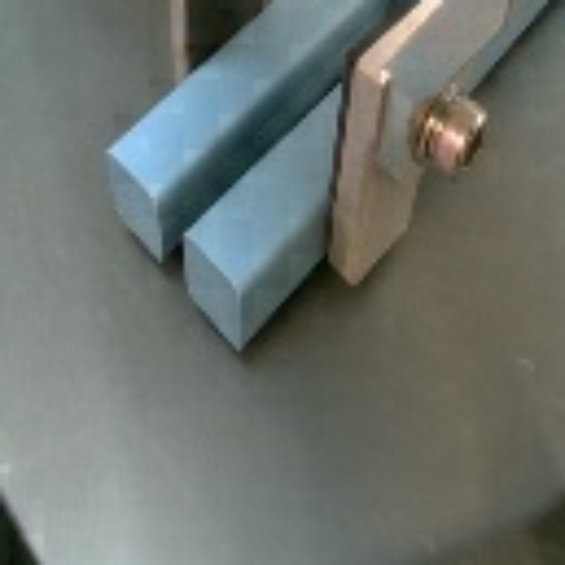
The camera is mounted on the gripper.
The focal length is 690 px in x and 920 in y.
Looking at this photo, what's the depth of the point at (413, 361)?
0.138 m

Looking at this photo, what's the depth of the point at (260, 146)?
0.144 m

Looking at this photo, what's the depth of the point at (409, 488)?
0.126 m

